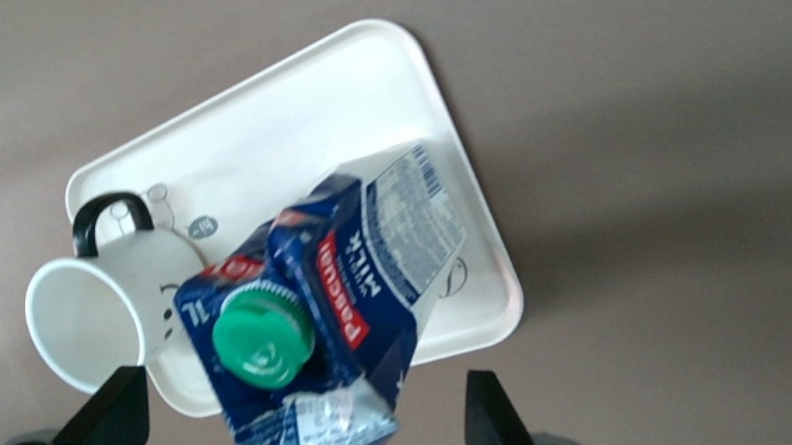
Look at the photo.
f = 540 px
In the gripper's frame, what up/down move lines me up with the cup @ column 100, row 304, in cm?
Down by 5.5cm.
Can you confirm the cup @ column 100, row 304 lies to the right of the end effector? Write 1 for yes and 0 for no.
0
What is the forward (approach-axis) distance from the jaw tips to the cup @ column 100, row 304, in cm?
About 23.4cm.
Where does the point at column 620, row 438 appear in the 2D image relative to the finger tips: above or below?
Below.
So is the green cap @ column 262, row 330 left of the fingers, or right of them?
Left.
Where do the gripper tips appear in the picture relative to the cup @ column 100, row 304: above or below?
Below.
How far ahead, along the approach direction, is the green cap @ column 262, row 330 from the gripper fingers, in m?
About 0.005m.
